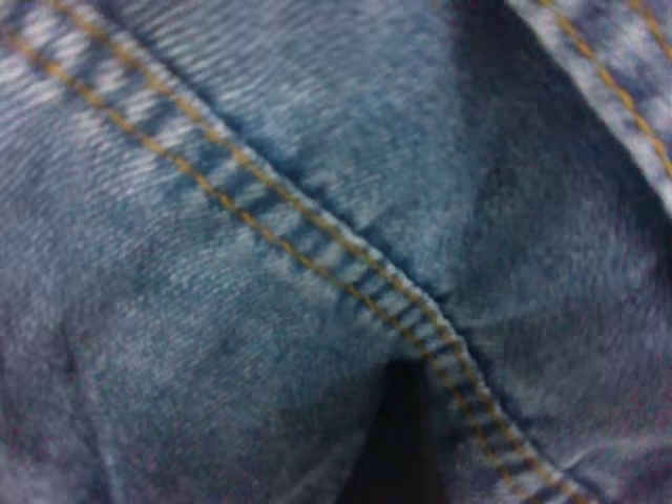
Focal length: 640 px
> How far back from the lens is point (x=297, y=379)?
12.8 centimeters from the camera.
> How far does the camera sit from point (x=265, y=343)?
It's roughly 12.7 centimeters from the lens.
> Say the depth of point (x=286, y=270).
Approximately 12.6 centimeters.
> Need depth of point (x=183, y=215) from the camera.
It's roughly 12.4 centimeters from the lens.
